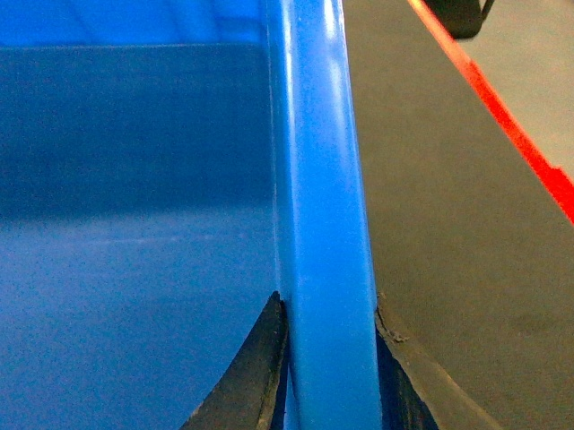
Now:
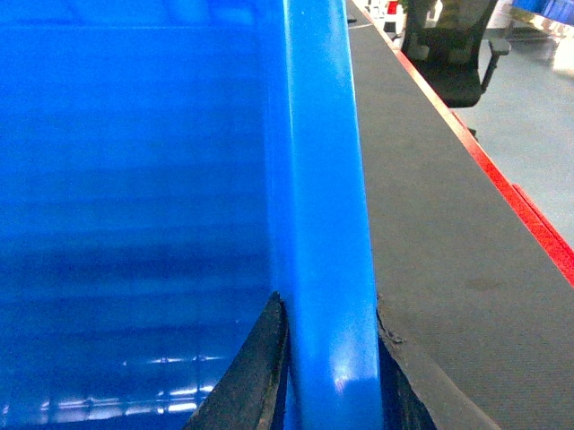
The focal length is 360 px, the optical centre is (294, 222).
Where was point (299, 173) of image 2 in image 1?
moved
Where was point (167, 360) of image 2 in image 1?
out of view
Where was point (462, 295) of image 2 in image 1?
[507, 340]
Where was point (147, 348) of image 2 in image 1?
out of view
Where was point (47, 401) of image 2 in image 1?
out of view
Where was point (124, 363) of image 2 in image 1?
out of view
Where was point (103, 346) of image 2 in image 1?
out of view
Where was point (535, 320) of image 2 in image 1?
out of view
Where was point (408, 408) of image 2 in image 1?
on the gripper
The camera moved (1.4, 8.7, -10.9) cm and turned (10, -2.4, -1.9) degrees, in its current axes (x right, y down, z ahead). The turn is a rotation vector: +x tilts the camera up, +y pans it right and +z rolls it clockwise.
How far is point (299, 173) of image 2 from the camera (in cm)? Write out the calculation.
Match in image 1: it moved, so can't triangulate
Depth ≈ 7.7 cm
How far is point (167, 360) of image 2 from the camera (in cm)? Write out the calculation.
Match in image 1: out of view, so can't triangulate
Depth ≈ 21.4 cm
